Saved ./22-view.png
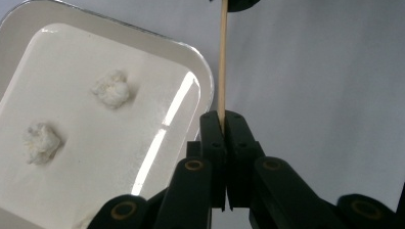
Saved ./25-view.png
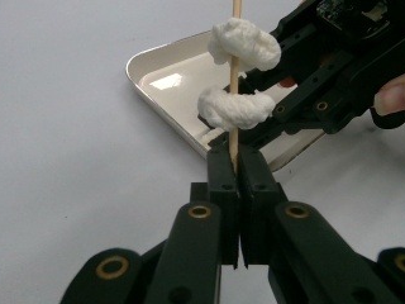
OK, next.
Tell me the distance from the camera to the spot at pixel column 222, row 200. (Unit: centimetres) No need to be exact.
7
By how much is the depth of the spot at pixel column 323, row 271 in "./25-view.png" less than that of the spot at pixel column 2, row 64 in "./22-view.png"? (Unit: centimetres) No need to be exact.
10
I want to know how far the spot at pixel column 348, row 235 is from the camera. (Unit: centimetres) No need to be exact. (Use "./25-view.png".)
16
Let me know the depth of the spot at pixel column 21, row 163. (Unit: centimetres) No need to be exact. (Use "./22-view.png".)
15
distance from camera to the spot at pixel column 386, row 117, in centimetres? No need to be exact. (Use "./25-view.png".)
20
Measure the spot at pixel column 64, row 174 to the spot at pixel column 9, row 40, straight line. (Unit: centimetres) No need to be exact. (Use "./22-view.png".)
10
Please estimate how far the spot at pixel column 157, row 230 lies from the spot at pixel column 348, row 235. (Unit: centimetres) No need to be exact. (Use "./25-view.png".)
11
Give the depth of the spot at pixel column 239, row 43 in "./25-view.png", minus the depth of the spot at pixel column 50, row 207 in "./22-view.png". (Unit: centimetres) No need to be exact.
-6
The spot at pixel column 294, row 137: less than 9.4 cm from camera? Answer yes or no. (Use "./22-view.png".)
no
